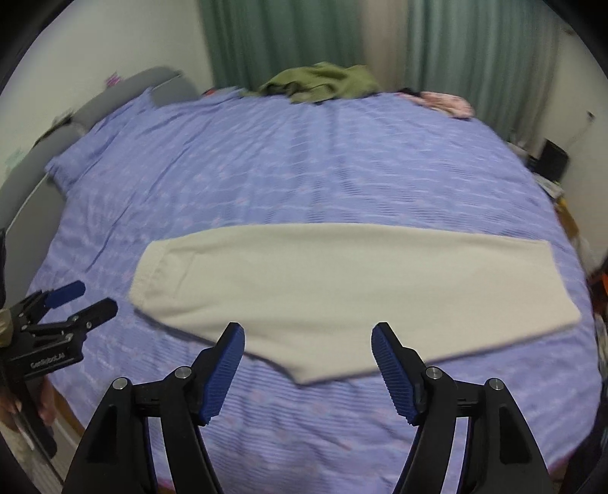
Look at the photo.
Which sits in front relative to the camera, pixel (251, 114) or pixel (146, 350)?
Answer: Pixel (146, 350) is in front.
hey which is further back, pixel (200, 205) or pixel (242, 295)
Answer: It's pixel (200, 205).
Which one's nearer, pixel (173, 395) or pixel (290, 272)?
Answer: The nearer one is pixel (173, 395).
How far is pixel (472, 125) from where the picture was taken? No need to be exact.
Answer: Pixel (472, 125) sits about 87cm away.
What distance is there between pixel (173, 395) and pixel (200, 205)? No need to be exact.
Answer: I'd say 51cm.
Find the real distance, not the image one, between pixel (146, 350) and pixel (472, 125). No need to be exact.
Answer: About 152cm apart.
